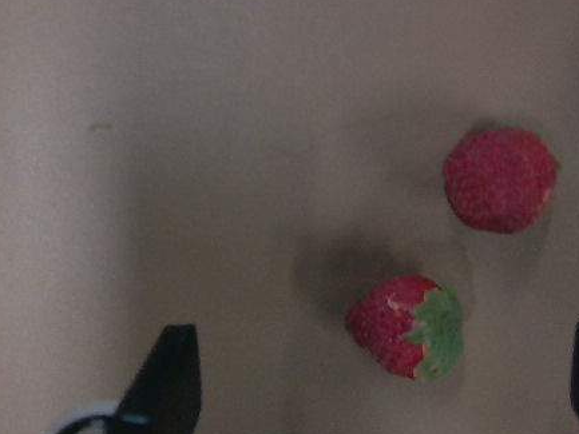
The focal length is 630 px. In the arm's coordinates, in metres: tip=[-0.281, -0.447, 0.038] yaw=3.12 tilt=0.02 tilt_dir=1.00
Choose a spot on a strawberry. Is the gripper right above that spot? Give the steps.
Strawberry: at (407, 321)
Where the gripper would land: (382, 308)
Error right in the image ≈ 0.007 m
Error up in the image ≈ -0.002 m
Image right, in the arm's axes = (cos(yaw), sin(yaw)) = (cos(3.12), sin(3.12)) = (-1.000, 0.022)
Image up, in the arm's axes = (-sin(yaw), cos(yaw)) = (-0.022, -1.000)
Move = error right · image right + error up · image up = 0.007 · (-1.000, 0.022) + (-0.002) · (-0.022, -1.000) = (-0.007, 0.002) m
Target = tip + move = (-0.281, -0.447) + (-0.007, 0.002) = (-0.288, -0.445) m
Distance to move = √((-0.007)² + 0.002²) = 0.007 m
Lined up (within 0.02 m)? 0.007 < 0.02, so yes
